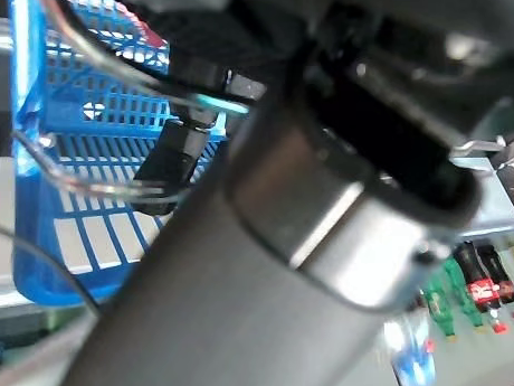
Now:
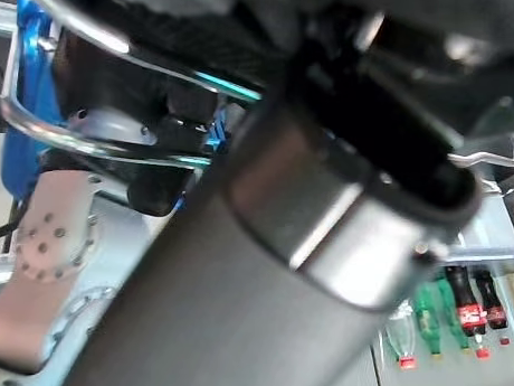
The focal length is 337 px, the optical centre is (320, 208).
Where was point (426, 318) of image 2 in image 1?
[436, 300]
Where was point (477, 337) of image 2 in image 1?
[492, 312]
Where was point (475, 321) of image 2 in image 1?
[488, 296]
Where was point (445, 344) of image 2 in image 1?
[458, 324]
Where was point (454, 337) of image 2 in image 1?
[466, 316]
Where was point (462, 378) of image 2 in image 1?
[479, 357]
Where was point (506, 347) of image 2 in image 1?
out of view
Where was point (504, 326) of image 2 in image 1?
out of view
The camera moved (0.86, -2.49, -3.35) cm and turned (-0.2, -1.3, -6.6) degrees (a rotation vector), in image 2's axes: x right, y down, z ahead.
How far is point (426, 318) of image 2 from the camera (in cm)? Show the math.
In image 1: (436, 300)
Lens distortion: small
Without the rotation = (436, 300) rotated by (0.2, 1.3, 6.6) degrees = (433, 313)
Shift in x = 433 − 426 = 7 px, too small to triangulate
Estimated depth ≈ 101.6 cm
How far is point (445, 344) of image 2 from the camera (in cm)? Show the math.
In image 1: (458, 324)
Lens distortion: small
Without the rotation = (458, 324) rotated by (0.2, 1.3, 6.6) degrees = (452, 339)
Shift in x = 452 − 445 = 7 px, too small to triangulate
Estimated depth ≈ 106.1 cm
